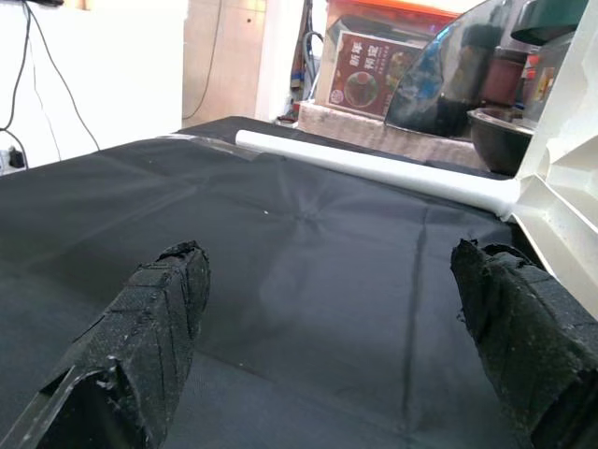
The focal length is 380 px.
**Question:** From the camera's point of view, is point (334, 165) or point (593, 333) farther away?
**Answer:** Point (334, 165)

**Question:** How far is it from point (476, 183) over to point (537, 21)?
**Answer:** 405 millimeters

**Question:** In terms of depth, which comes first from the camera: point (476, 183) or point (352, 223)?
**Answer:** Point (352, 223)

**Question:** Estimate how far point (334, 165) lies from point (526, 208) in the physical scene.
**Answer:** 234 millimeters

